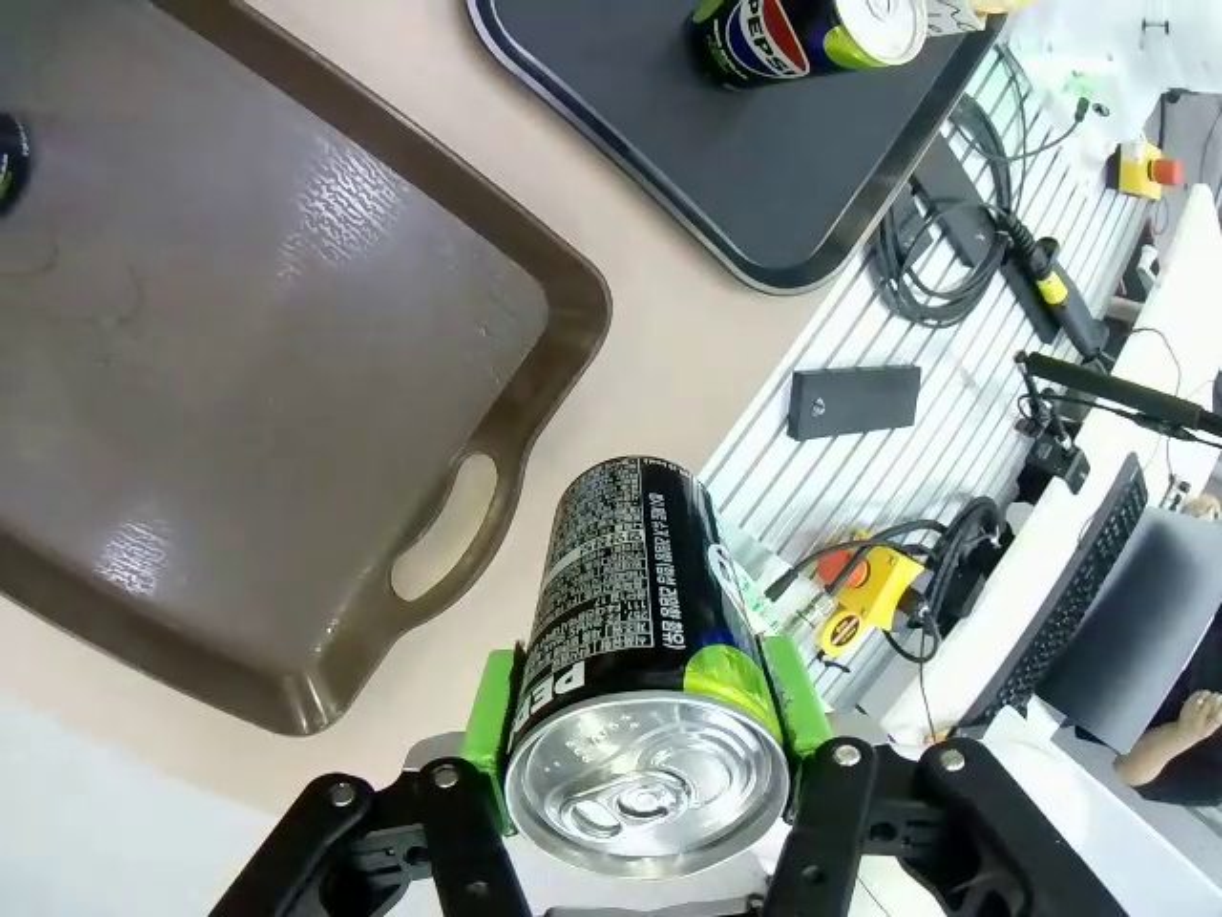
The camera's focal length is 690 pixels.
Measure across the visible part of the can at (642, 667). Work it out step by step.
Real size: about 4.6 cm
Opposite edges: (525, 659), (767, 676)
Apparent size = sqrt((767 - 525)^2 + (676 - 659)^2) = 243 px
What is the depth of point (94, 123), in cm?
19.9
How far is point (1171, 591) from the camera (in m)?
0.862
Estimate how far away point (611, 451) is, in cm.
37.1
